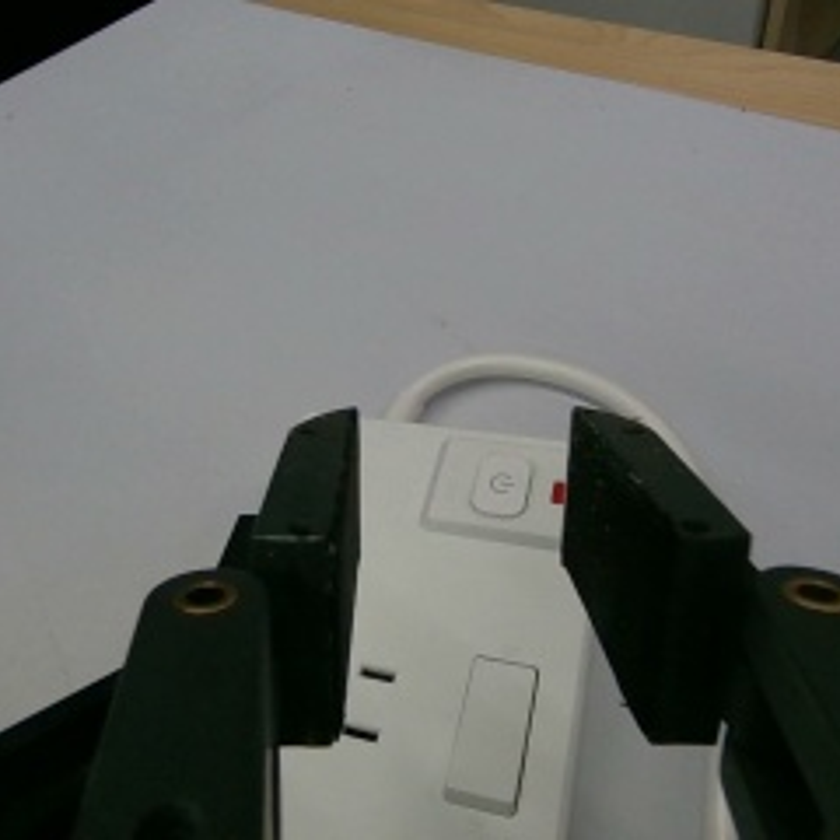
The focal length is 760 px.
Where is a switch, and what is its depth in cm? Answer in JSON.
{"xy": [484, 778], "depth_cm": 14.5}
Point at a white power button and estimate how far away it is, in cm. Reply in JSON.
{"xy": [505, 474], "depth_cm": 18.9}
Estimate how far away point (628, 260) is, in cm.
27.4
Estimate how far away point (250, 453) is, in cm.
24.2
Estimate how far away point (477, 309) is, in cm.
27.0
